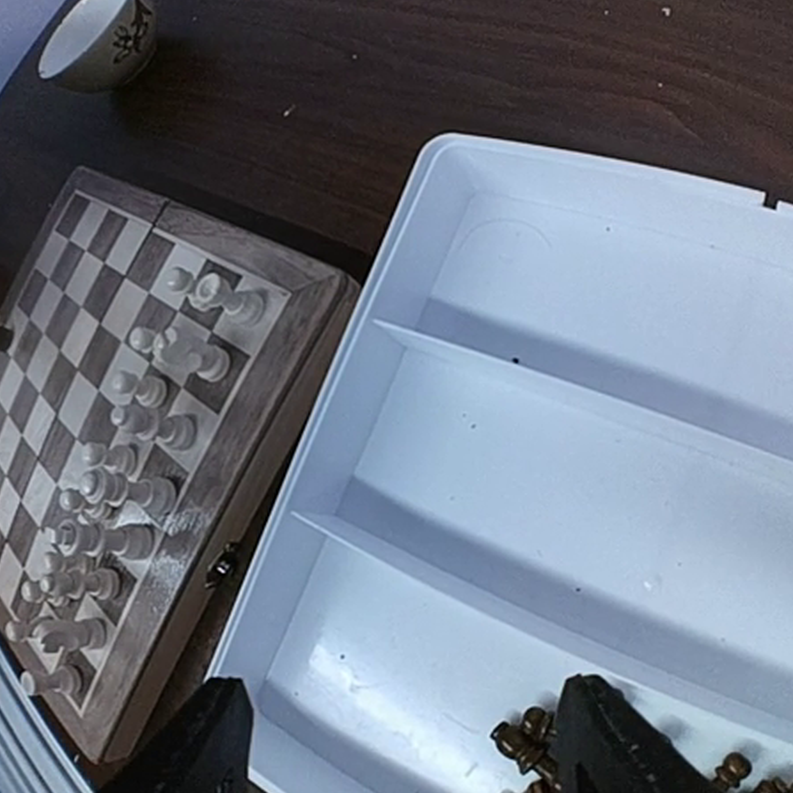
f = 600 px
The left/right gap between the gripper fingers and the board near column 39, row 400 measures 22.4 centimeters left.
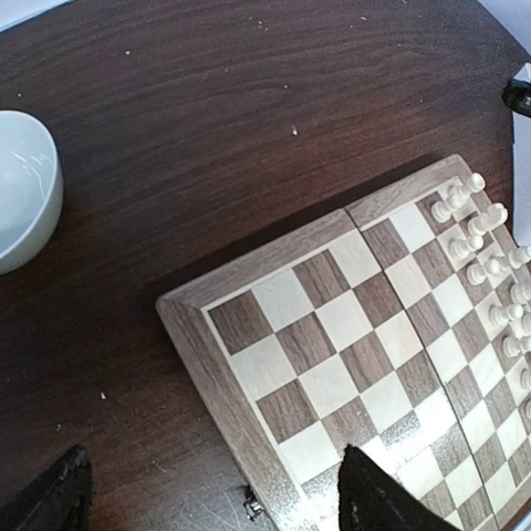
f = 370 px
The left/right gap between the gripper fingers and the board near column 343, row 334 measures 8.0 centimeters right.
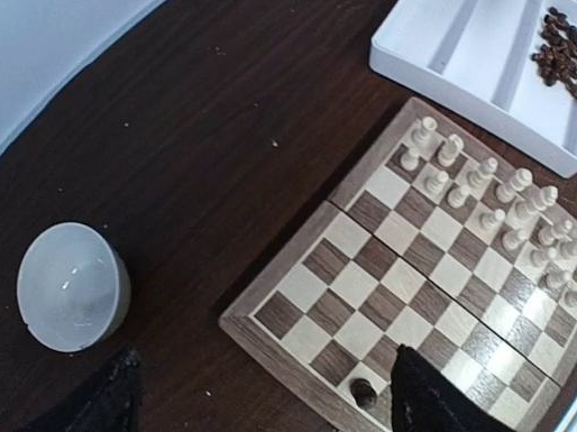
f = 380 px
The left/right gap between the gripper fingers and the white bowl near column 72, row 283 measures 19.5 centimeters left.
